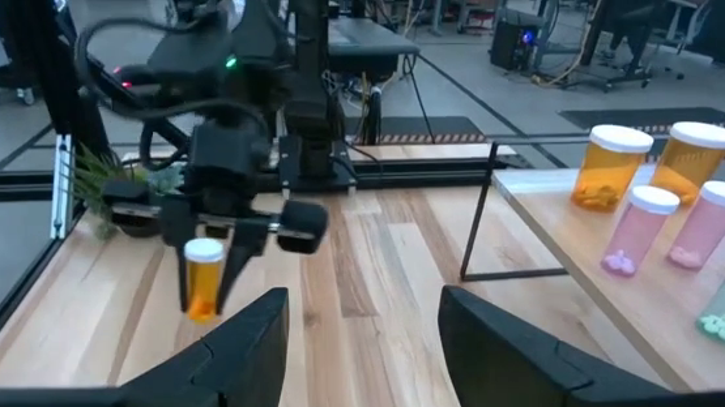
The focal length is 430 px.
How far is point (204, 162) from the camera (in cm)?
31.6
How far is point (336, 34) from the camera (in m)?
1.133
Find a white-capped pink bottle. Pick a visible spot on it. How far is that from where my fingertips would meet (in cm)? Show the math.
Where the fingertips would meet: at (367, 305), depth ≈ 10.9 cm
White-capped pink bottle: at (652, 202), depth ≈ 27.1 cm
Ahead = object depth − fingertip depth = 27.1 − 10.9 = 16.2 cm
Right of the fingertips ≈ 20.0 cm
Down from the fingertips ≈ -3.8 cm
Total distance = √(ahead² + right² + down²) = √(16.2² + 20.0² + (-3.8)²) = 26.0 cm
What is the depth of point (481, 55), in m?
5.132
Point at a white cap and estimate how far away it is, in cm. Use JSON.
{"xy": [617, 138], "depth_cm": 35.0}
